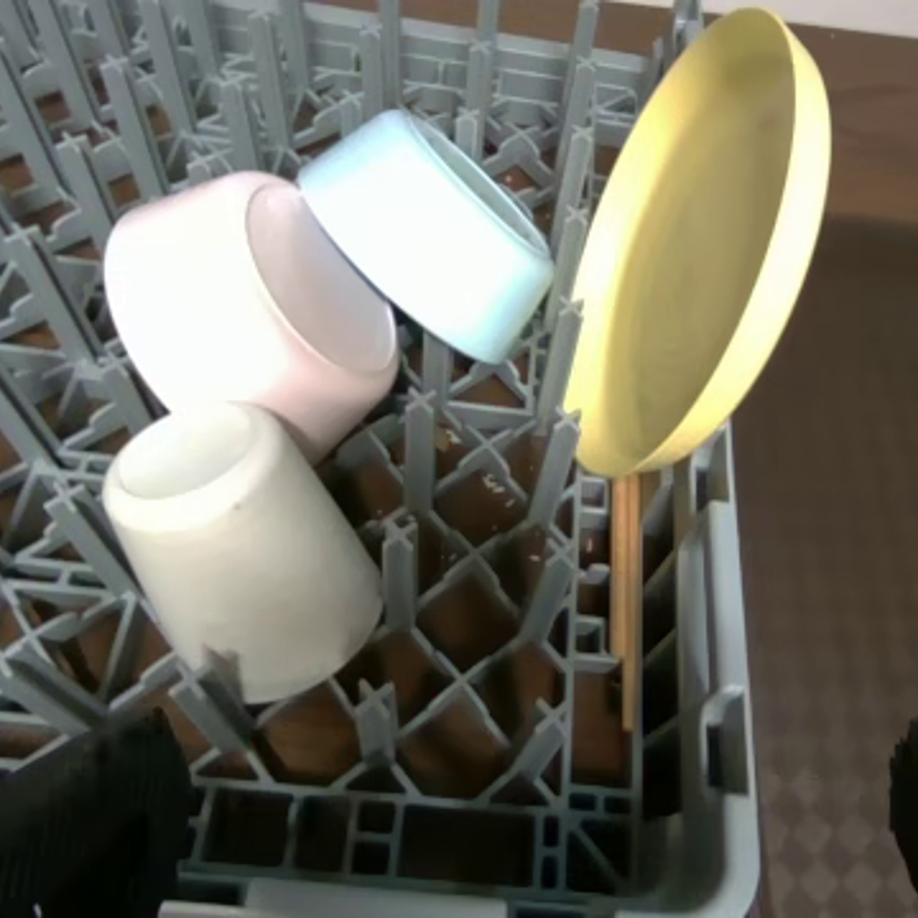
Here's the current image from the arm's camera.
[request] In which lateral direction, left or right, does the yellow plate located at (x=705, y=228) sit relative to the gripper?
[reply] Right.
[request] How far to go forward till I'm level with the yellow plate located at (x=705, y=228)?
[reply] 28.7 cm.
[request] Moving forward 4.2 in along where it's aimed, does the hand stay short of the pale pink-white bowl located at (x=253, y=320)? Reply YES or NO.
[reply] YES.
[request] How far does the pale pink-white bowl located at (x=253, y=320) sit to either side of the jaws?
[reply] Left 9.6 cm.
